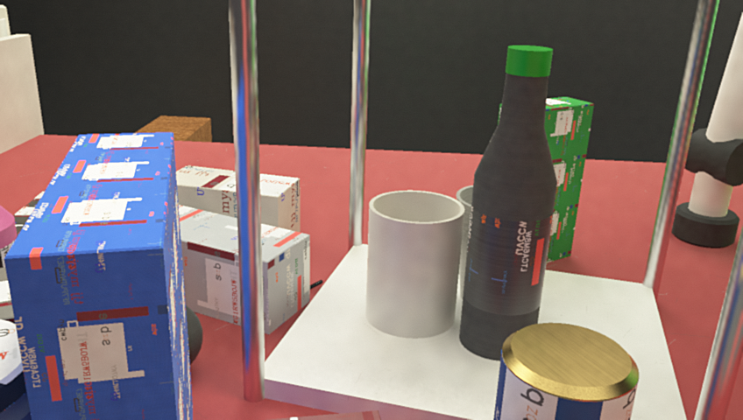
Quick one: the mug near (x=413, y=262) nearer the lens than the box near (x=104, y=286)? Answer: no
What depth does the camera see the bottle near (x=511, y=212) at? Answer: ~0.471 meters
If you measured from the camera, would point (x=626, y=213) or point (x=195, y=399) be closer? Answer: point (x=195, y=399)
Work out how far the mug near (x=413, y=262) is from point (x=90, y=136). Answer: ~0.247 meters
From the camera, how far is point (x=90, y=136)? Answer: ~0.389 meters
